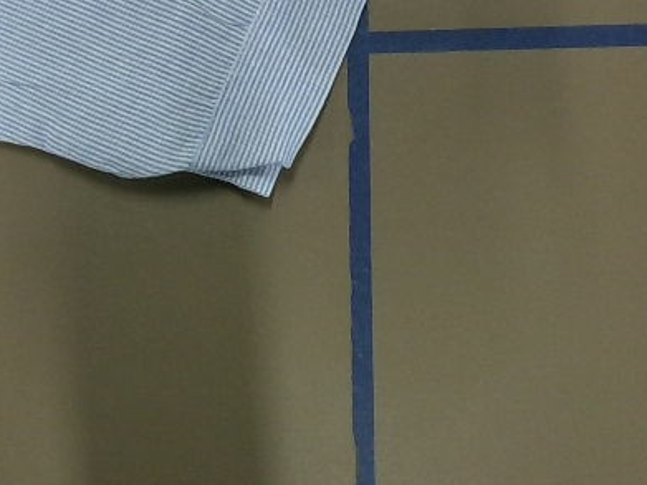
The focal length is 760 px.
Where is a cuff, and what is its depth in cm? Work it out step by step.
Location: (282, 78)
Edges: (235, 62), (325, 100)
Size in pixels = √((325 − 235)² + (100 − 62)²) = 98 px
Real size ≈ 4.4 cm
Depth = focal length × real size / size in pixels = 760 × 4.4 / 98 = 34.1 cm
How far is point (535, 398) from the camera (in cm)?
34.7
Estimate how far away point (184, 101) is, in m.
0.345
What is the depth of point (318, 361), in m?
0.350
